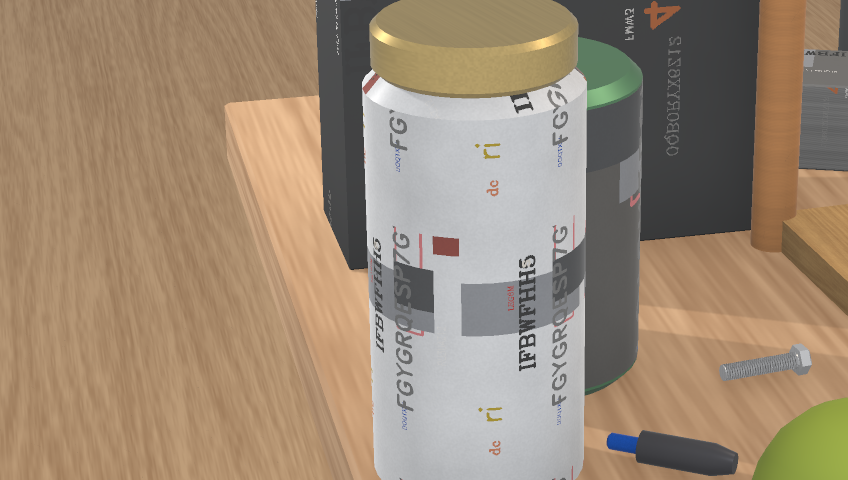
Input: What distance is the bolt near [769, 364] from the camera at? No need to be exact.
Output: 31 inches.
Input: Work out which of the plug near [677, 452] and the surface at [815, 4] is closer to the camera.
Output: The plug near [677, 452].
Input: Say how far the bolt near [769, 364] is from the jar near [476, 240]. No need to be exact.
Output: 7 inches.
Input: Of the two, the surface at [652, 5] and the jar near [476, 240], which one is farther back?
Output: The surface at [652, 5].
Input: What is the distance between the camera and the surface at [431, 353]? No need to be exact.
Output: 27 inches.
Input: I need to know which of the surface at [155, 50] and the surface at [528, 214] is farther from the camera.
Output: The surface at [155, 50].
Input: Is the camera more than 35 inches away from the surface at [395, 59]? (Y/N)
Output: N.
